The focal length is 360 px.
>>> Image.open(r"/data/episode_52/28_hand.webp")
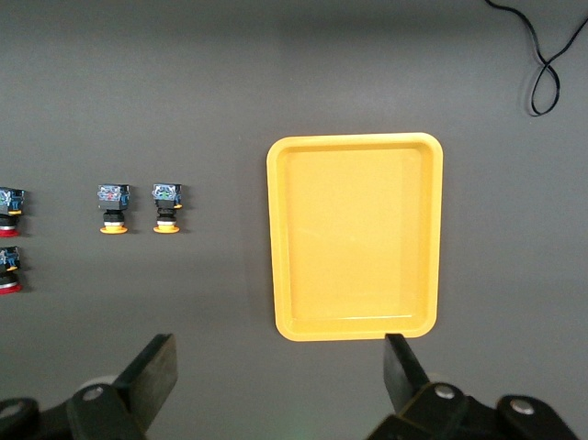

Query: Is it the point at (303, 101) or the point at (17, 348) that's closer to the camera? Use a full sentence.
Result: Looking at the point at (303, 101) and the point at (17, 348), what sits nearer the lens is the point at (303, 101).
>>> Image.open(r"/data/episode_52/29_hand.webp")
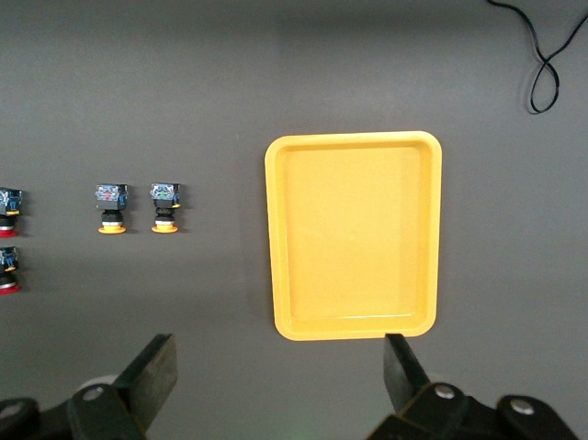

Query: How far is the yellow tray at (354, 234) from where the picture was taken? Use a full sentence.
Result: The distance from the camera to the yellow tray at (354, 234) is 58.4 cm.
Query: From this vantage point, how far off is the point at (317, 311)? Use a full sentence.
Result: The picture puts the point at (317, 311) at a depth of 61.2 cm.
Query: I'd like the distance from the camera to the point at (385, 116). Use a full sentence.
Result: The point at (385, 116) lies at roughly 54.9 cm from the camera.
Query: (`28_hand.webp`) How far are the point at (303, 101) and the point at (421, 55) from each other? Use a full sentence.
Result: From the point at (303, 101) to the point at (421, 55) it is 18.9 cm.
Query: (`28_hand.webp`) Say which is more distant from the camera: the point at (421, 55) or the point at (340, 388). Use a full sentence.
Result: Ranking the point at (421, 55) and the point at (340, 388) by depth, the farther comes out as the point at (340, 388).
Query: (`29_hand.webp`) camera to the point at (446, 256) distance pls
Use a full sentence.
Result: The camera is separated from the point at (446, 256) by 59.0 cm.
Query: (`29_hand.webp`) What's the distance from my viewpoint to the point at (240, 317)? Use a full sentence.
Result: The picture puts the point at (240, 317) at a depth of 61.9 cm.
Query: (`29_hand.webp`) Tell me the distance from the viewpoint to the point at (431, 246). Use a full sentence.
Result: The z-distance from the camera to the point at (431, 246) is 56.0 cm.
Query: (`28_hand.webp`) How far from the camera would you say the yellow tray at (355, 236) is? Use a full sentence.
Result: The distance between the lens and the yellow tray at (355, 236) is 58.6 cm.
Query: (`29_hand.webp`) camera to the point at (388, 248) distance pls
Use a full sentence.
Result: The distance between the lens and the point at (388, 248) is 58.8 cm.
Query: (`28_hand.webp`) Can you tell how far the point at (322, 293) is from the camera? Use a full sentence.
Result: From the look of it, the point at (322, 293) is 60.6 cm from the camera.
